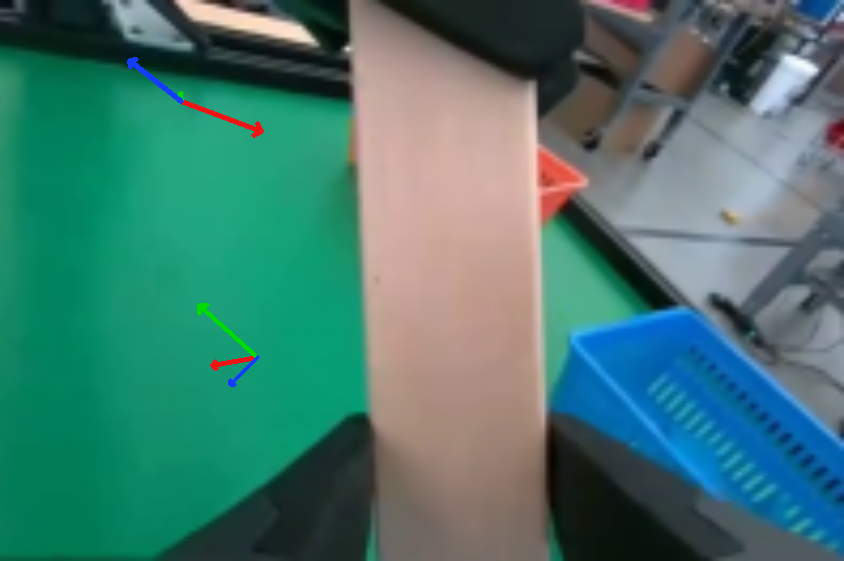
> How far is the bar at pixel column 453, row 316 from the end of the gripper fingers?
2.5 centimetres from the fingertips.
